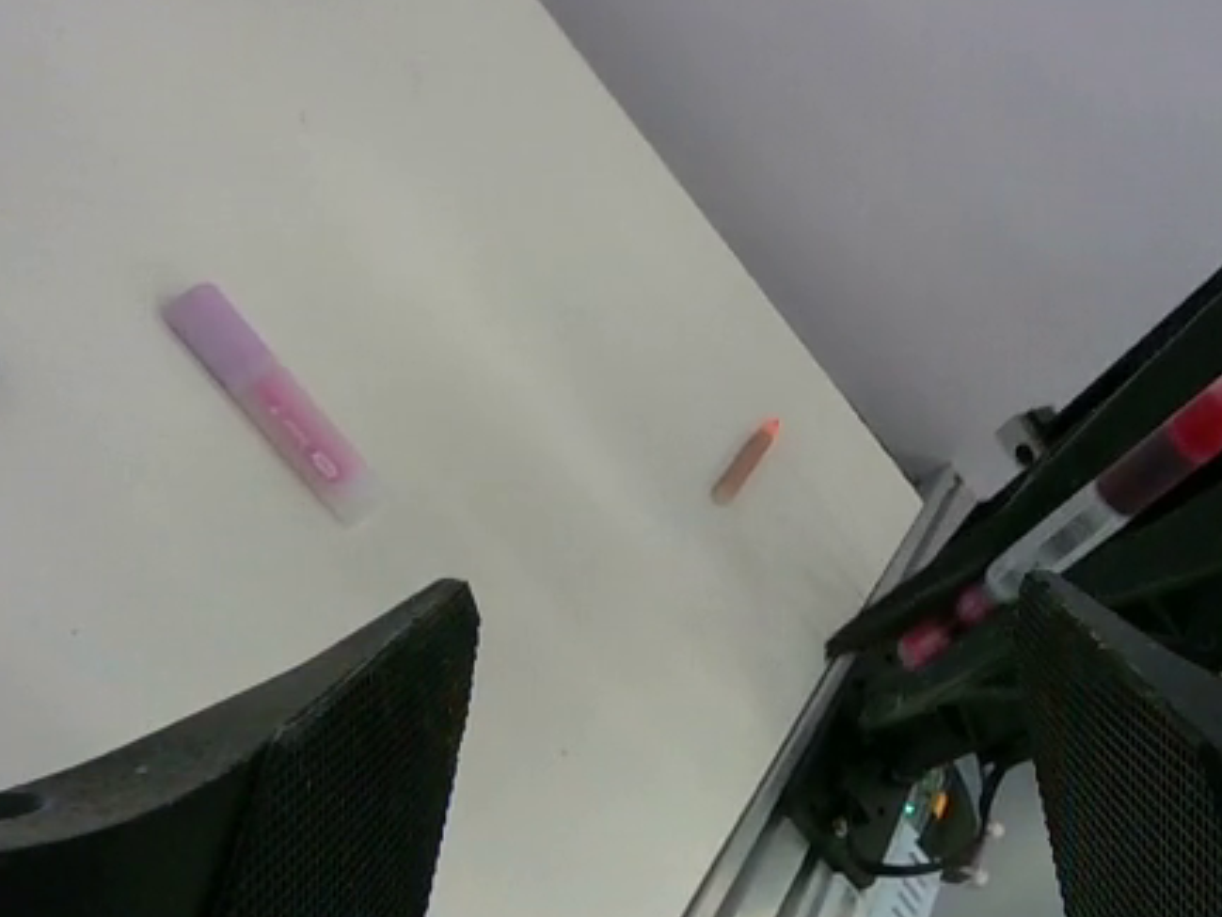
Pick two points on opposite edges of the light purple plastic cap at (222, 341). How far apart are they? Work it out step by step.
Physical size ≈ 4.5 cm
Edge pixels: (183, 295), (254, 379)
Size in the image = √((254 - 183)² + (379 - 295)²) = 110 px
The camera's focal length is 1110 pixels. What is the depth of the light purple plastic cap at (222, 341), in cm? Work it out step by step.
Distance = focal length × physical size / size in the image = 1110 × 4.5 / 110 = 45.4 cm
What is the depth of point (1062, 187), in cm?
78.8
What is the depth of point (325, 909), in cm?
9.9
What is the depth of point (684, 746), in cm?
55.7
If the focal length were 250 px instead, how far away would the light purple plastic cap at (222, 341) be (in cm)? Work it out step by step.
Distance = focal length × physical size / size in the image = 250 × 4.5 / 110 = 10.2 cm
